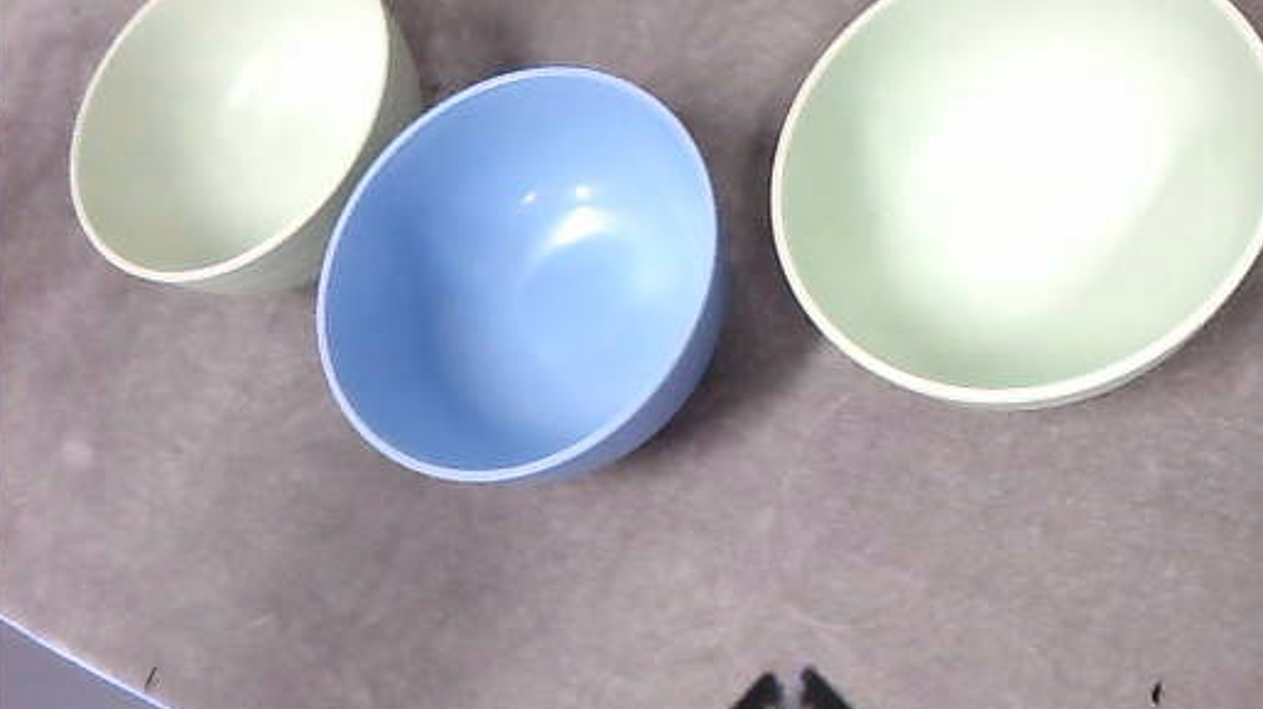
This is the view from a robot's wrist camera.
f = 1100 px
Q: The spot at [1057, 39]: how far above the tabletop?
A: Its height is 1.1 inches.
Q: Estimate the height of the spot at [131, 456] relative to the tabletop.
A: It's 0.0 inches up.
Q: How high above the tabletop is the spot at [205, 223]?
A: It's 0.7 inches up.
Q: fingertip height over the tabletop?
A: I'd estimate 7.8 inches.
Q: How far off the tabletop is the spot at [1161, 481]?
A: Its height is 0.0 inches.
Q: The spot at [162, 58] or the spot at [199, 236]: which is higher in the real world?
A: It's the spot at [162, 58].
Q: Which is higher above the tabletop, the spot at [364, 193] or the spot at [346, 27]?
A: The spot at [364, 193] is higher.
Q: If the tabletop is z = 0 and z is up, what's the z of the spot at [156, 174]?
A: Its height is 1.3 inches.
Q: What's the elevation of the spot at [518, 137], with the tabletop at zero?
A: It's 1.4 inches up.
